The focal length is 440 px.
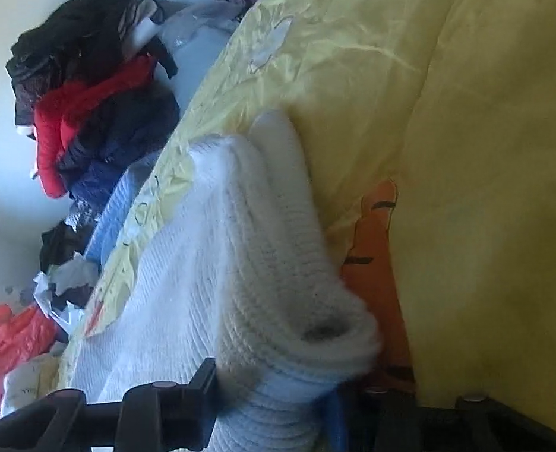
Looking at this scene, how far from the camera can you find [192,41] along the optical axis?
160.7cm

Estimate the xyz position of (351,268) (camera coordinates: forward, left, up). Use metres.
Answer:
(0.162, -0.027, -0.016)

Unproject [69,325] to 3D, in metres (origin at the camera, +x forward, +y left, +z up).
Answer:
(0.803, 0.418, -0.193)

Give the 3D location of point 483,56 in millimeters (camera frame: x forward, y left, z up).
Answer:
(144, -76, 64)

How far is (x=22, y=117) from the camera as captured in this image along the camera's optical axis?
1.725 metres

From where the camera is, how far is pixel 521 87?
4.91 inches

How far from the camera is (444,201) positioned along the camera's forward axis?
0.448 ft

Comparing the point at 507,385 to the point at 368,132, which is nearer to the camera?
the point at 507,385

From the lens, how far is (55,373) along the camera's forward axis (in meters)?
0.776

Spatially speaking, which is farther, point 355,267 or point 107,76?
point 107,76

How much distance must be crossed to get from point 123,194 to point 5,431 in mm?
780

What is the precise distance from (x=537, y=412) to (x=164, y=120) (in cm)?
167.5

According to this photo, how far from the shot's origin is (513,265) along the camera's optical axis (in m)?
0.106

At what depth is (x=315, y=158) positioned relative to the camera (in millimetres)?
220

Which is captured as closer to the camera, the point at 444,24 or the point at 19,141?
the point at 444,24

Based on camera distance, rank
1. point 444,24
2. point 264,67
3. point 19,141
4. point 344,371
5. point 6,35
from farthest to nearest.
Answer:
point 19,141
point 6,35
point 264,67
point 444,24
point 344,371

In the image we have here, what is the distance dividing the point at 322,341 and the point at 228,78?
406 mm

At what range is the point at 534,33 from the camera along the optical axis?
0.126 meters

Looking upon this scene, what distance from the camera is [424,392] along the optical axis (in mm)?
114

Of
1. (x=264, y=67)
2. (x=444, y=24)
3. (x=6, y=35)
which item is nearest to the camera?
(x=444, y=24)

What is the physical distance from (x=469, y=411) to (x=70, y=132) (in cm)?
167.3

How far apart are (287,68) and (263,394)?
0.852ft

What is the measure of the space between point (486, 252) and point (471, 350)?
2.8 centimetres
